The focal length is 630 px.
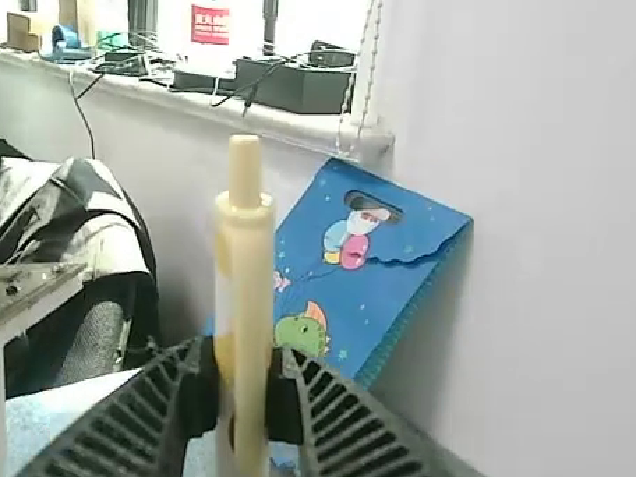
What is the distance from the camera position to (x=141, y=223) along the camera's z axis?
77.2cm

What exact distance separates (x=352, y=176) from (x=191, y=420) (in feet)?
1.644

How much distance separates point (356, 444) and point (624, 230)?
39.0 centimetres

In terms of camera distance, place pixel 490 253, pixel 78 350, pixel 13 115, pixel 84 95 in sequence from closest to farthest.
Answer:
pixel 490 253 → pixel 78 350 → pixel 84 95 → pixel 13 115

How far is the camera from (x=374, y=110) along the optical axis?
1.922ft

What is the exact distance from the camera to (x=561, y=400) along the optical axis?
0.480 metres

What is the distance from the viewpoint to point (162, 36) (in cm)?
116.5

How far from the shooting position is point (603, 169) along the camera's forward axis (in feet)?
1.434

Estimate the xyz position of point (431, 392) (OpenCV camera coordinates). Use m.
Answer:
(0.102, 0.139, 0.573)

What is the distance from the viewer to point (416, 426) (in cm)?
59.4

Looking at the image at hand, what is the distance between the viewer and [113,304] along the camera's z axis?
2.235ft

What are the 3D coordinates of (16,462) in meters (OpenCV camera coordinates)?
(-0.239, 0.177, 0.491)

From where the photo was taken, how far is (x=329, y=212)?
59.6cm

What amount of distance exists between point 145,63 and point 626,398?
82.5cm

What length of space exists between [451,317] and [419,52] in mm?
229

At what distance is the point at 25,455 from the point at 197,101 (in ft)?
1.430

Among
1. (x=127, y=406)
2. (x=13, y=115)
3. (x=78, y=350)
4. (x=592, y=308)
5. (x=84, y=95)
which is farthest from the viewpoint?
(x=13, y=115)

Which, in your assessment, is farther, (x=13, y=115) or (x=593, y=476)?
(x=13, y=115)

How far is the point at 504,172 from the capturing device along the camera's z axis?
1.616 ft

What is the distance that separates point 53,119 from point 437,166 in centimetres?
90.0

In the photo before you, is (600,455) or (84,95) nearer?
(600,455)

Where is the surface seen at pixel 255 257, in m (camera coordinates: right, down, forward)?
(-0.011, 0.003, 0.113)

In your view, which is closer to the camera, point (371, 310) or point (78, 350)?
point (371, 310)
